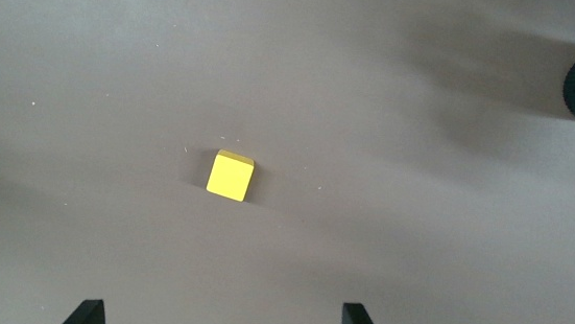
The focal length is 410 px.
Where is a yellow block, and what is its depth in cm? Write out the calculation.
Position in the image: (230, 176)
Endpoints: (224, 197), (237, 155)
Size in the image = √((237 - 224)² + (197 - 155)²) = 44 px
Actual size ≈ 5.6 cm
Distance from the camera = focal length · actual size / size in the image = 410 · 5.6 / 44 = 52.2 cm
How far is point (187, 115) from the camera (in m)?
0.553
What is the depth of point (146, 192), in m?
0.574
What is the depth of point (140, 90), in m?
0.549
